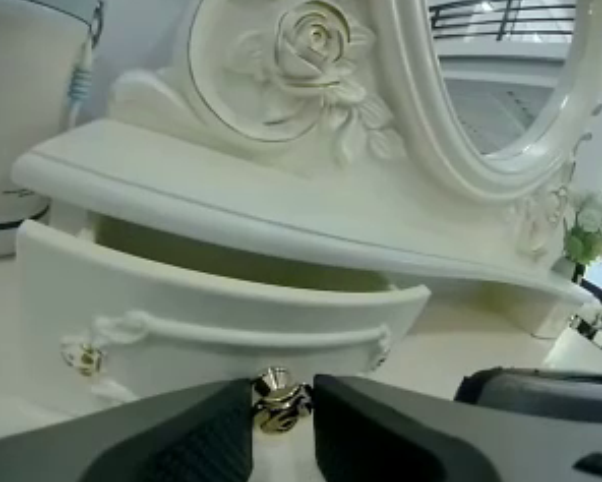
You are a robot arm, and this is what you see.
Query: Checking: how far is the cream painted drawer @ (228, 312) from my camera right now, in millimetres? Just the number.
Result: 102
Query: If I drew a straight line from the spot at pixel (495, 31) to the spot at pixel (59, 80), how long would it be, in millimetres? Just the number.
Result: 5312
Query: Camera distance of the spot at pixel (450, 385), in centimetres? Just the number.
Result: 22.5
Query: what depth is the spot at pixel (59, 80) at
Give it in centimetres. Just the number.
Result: 13.2
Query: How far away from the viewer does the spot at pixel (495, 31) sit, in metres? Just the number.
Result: 3.447
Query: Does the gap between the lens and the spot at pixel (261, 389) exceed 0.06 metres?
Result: Yes.
